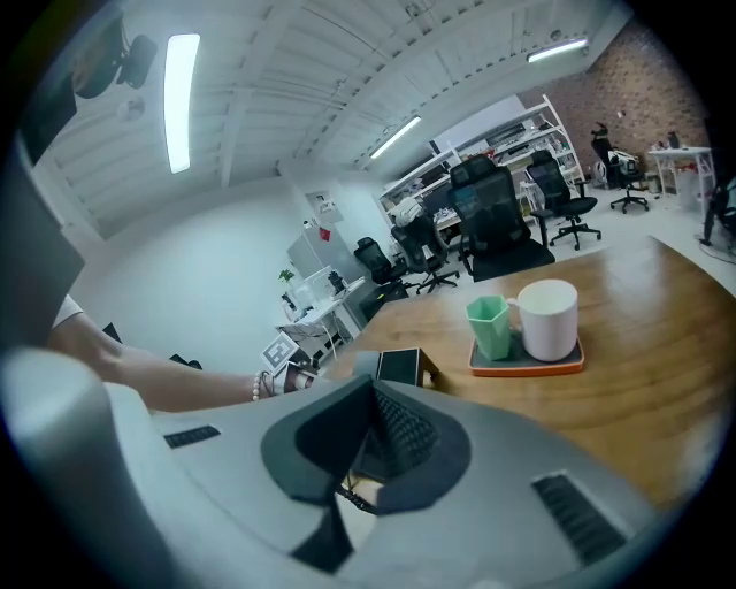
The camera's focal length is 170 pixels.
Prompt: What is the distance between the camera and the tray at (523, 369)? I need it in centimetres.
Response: 18.4 centimetres or so.

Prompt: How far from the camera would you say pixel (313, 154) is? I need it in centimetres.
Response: 230.9 centimetres or so.

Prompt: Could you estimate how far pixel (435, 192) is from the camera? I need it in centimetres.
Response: The camera is 255.2 centimetres from pixel (435, 192).

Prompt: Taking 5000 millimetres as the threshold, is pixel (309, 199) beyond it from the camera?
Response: nope

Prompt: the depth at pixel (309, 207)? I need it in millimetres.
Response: Around 2266 millimetres.

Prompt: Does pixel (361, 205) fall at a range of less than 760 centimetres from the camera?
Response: yep

